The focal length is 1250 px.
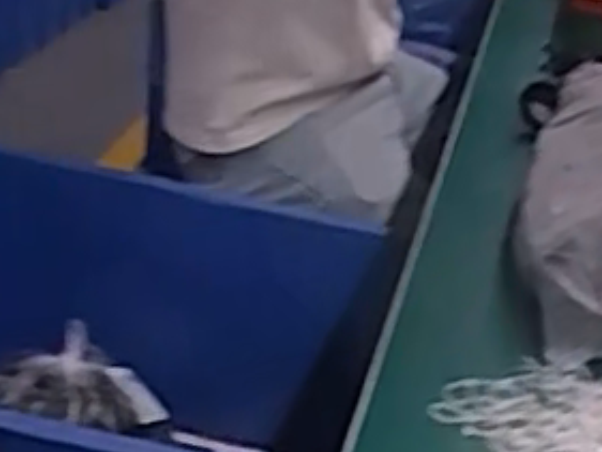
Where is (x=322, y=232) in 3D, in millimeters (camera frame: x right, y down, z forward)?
(22, 6, 1282)

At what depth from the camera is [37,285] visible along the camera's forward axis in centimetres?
125.8

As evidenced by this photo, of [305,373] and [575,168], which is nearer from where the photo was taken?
[575,168]

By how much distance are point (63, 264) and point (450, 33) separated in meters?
0.993

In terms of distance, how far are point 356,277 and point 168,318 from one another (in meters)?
0.196

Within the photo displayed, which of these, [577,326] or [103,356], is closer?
[577,326]

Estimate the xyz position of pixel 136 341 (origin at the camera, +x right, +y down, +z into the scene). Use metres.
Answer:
(-0.166, 0.117, 1.296)

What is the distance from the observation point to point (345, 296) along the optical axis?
127.8 cm

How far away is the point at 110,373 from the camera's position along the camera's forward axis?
4.210 feet

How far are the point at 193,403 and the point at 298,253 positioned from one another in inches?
7.35

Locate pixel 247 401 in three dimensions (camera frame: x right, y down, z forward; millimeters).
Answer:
(-54, 179, 1298)

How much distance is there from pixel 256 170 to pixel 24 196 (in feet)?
0.869

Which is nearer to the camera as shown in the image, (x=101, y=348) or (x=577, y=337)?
(x=577, y=337)

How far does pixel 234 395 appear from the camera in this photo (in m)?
1.298

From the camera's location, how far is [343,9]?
1457 millimetres

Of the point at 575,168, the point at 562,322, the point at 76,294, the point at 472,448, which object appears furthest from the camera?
the point at 76,294

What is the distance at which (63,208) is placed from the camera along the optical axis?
1252mm

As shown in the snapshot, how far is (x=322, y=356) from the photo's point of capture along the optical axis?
1.287m

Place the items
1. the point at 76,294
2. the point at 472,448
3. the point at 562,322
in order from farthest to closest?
the point at 76,294
the point at 562,322
the point at 472,448

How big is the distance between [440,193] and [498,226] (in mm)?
103

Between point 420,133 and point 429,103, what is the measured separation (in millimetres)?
80

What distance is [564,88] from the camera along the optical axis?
102.9cm

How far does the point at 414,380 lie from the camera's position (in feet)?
2.357
